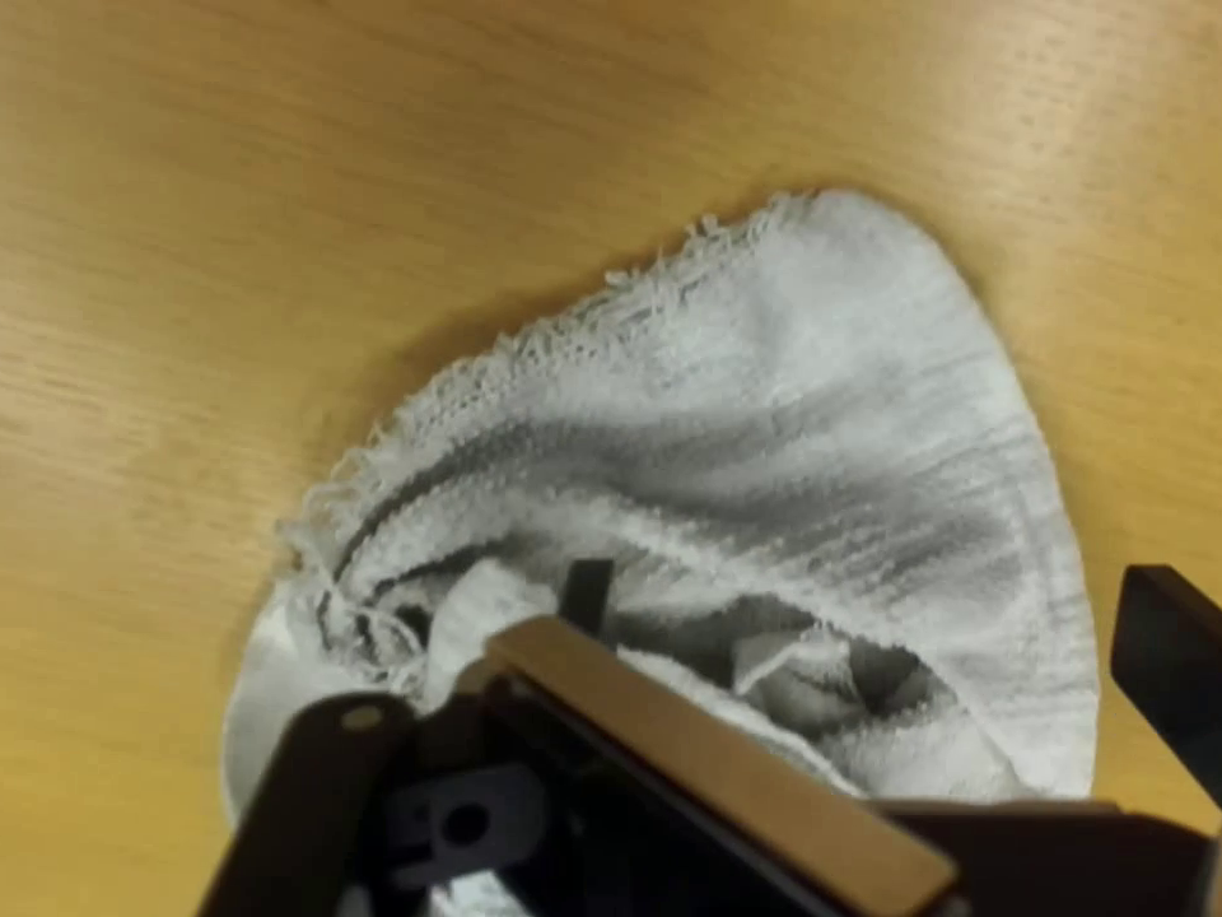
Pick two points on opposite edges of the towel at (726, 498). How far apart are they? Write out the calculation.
Actual span ≈ 16.6 cm
Endpoints: (304, 505), (1057, 494)
Span in the image = sqrt((1057 - 304)^2 + (505 - 494)^2) = 753 px
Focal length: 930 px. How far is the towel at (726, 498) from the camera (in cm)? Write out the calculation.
Depth = focal length * actual span / span in the image = 930 * 16.6 / 753 = 20.5 cm
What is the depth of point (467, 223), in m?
0.20
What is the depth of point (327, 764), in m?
0.09
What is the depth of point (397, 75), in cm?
18.4
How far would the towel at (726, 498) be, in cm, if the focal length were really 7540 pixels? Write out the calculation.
Depth = focal length * actual span / span in the image = 7540 * 16.6 / 753 = 166.2 cm
